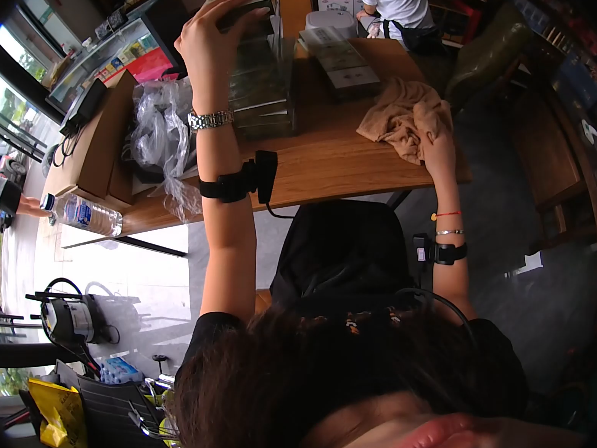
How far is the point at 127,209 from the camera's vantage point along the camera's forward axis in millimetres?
461

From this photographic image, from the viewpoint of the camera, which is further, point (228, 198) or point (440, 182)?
point (440, 182)

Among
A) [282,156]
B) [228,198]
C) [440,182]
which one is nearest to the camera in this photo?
[228,198]

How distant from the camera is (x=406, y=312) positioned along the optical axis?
0.246 meters

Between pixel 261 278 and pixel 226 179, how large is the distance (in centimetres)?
92.9

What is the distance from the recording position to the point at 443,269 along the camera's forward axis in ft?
1.150

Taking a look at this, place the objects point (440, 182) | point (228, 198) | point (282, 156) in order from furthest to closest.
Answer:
point (282, 156), point (440, 182), point (228, 198)

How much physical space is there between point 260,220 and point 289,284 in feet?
2.339

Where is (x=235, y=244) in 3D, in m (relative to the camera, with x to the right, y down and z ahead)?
(-0.080, 0.026, 0.289)

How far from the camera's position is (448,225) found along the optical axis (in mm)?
346

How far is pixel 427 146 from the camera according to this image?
369mm

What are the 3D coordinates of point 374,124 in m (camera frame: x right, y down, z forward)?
(0.150, -0.195, 0.416)

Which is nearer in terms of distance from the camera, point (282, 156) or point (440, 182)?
point (440, 182)

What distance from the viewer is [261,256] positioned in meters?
1.158

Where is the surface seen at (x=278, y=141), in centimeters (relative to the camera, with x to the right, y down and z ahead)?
(-4.1, -16.3, 44.7)

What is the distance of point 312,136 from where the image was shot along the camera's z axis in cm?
44.5

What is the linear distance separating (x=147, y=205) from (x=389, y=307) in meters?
0.510

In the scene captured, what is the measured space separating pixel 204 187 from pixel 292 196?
0.573ft

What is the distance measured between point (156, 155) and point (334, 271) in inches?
17.53

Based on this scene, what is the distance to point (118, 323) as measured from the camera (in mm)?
1172

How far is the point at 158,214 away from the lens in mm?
449

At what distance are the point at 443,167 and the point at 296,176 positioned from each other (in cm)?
27.0
